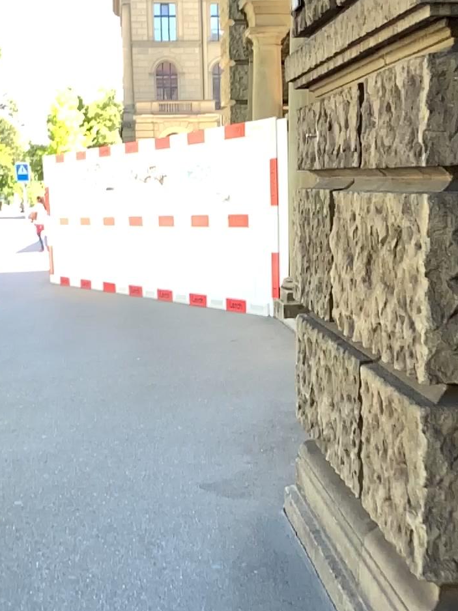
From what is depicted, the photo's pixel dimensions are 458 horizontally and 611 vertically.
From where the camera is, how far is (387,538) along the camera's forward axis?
2818 millimetres

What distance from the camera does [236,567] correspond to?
379 centimetres

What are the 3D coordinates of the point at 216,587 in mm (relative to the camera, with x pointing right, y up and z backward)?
(-43, -992, -3607)

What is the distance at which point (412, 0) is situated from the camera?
8.10 feet

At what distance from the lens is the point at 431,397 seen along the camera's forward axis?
249 centimetres

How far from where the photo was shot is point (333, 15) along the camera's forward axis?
10.6 feet

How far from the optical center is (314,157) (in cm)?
372

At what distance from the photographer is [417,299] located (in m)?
2.51

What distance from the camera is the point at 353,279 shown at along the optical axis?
3.18 m

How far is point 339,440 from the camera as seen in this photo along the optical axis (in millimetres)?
3533
